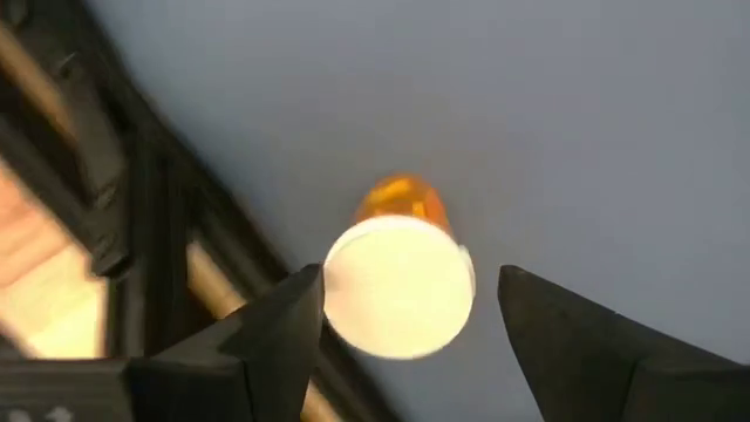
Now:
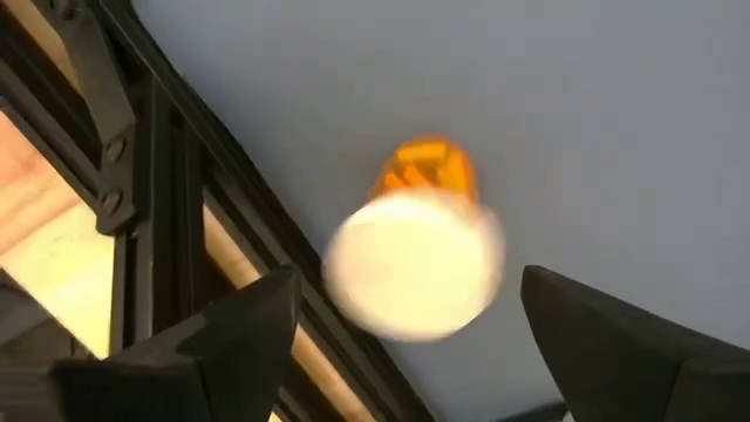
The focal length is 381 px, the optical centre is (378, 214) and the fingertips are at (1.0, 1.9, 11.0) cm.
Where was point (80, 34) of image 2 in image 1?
[75, 91]
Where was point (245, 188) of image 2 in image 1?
[231, 228]
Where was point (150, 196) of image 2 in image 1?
[141, 239]
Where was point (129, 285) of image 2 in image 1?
[116, 325]
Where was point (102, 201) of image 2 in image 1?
[95, 245]
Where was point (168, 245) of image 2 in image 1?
[155, 286]
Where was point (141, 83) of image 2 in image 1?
[132, 133]
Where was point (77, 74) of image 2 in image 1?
[73, 126]
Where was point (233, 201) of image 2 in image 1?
[220, 240]
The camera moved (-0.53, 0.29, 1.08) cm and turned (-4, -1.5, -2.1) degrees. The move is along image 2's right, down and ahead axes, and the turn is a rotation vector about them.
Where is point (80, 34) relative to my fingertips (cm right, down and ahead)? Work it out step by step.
In image 1: (75, 91)
Lens distortion: small
With the camera's turn undone = (75, 91) rotated by (4, 1.5, 2.1) degrees = (89, 53)
Shift in y = 53 − 34 = 19 px
Pixels from centre = 53 − 214 = -161 px
Depth = (focal length × move down − pixels from centre × move ahead) ÷ shift = (381 × 0.29 − (-161) × 1.08) ÷ 19 = (110.49 − (-173.88)) ÷ 19 = 284.37 ÷ 19 = 15.0 cm
Right of the camera ≈ -11.9 cm
Down from the camera ≈ -7.1 cm
From the fingertips = (right, down, depth) − fingertips = (-11.9, -7.1, 15.0) − (1.0, 1.9, 11.0) = (-12.9, -9.0, 4.0) cm
If I closed now, would that point be between the fingertips? no
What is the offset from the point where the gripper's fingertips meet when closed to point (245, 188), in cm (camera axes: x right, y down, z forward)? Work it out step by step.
In image 1: (231, 228)
Lens distortion: small
With the camera's turn undone = (231, 228) rotated by (4, 1.5, 2.1) degrees = (242, 196)
Shift in y = 196 − 188 = 8 px, too small to triangulate
Depth by eye ≈ 17.5 cm
Right of the camera = (x − centre x) × depth ÷ focal length = (245 − 378) × 17.5 ÷ 381 = -6.1 cm
Down from the camera = (y − centre y) × depth ÷ focal length = (188 − 214) × 17.5 ÷ 381 = -1.2 cm
From the fingertips = (right, down, depth) − fingertips = (-6.1, -1.2, 17.5) − (1.0, 1.9, 11.0) = (-7.1, -3.1, 6.5) cm
If I closed now, would that point be between the fingertips? no
